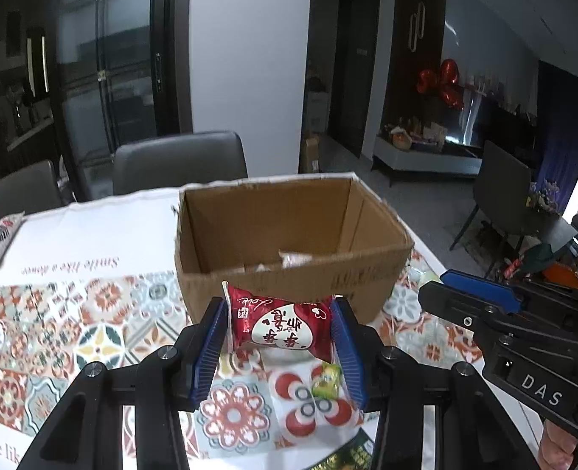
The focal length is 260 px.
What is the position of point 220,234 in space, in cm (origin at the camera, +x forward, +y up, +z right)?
(34.9, 0.1, -9.3)

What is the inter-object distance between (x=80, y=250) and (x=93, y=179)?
4.070 ft

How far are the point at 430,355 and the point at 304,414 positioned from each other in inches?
7.62

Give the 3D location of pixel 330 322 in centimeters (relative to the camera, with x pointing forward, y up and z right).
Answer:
(11.7, -4.1, 2.0)

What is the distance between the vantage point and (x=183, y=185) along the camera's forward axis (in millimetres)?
638

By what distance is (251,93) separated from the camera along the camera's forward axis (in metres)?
1.184

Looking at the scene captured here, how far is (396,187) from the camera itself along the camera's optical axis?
231.6 centimetres

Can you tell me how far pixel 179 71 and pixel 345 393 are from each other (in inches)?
53.47

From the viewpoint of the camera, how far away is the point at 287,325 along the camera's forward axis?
112 millimetres

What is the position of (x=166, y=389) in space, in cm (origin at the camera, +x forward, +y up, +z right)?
(6.0, -4.5, -3.5)

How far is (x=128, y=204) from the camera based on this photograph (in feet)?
1.765

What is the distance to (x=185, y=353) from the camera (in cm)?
7.8

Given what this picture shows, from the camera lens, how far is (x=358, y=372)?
0.074m

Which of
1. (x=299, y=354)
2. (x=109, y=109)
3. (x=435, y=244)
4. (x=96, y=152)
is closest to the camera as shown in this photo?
(x=299, y=354)

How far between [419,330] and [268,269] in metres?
0.269

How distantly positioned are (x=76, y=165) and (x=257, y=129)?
3.751 feet

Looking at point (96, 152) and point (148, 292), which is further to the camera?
point (96, 152)

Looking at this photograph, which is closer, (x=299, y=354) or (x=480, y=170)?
(x=299, y=354)

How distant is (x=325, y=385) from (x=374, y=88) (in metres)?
2.729

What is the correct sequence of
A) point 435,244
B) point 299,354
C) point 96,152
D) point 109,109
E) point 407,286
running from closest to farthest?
point 299,354 → point 407,286 → point 109,109 → point 96,152 → point 435,244

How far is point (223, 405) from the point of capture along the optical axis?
241 mm

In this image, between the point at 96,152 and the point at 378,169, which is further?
the point at 378,169

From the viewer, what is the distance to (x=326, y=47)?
2.839m
